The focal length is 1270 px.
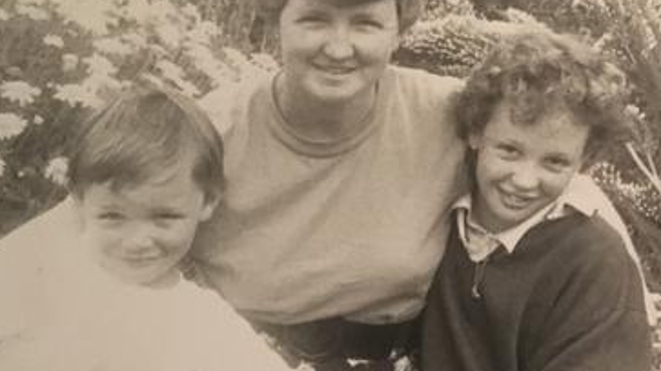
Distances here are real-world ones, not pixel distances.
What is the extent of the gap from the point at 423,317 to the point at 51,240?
45 centimetres

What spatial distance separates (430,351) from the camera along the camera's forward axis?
4.75ft

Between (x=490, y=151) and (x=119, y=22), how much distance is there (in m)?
0.48

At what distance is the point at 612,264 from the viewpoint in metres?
1.35

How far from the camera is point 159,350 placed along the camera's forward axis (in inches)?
50.4

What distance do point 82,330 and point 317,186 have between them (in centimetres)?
35

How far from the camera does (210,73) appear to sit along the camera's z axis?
1570 millimetres

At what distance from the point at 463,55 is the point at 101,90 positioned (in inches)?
21.6

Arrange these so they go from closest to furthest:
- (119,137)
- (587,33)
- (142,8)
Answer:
(119,137)
(142,8)
(587,33)

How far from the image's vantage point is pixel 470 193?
147 cm

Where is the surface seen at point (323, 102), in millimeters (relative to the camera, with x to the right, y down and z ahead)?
(-8, -93, 1426)

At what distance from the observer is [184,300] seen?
4.37 feet

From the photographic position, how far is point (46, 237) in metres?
1.27

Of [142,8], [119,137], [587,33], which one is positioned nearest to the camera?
[119,137]

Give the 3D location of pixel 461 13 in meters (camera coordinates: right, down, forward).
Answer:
(0.18, -0.24, 1.77)

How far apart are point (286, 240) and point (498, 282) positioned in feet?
0.82

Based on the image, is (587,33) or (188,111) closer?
(188,111)

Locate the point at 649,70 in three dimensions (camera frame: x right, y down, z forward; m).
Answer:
(0.49, -0.18, 1.95)

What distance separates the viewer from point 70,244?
1.28 metres

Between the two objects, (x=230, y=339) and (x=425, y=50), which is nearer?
(x=230, y=339)

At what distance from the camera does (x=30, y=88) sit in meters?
1.37

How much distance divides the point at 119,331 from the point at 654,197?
1082 millimetres

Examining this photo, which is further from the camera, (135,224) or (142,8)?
(142,8)
